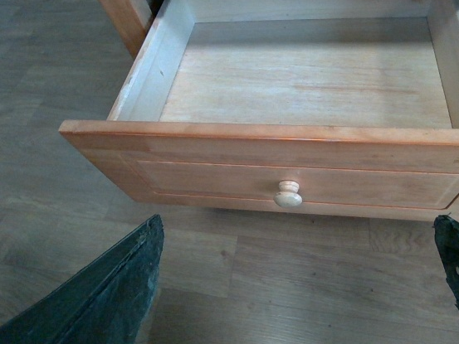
Right now, the drawer @ 282,135 is 0.140 m from the gripper tips.
